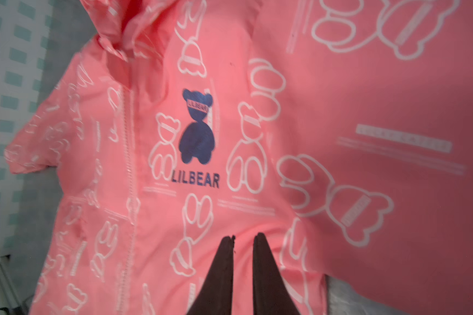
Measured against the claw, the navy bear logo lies left.
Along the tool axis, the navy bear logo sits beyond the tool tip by 91 mm.
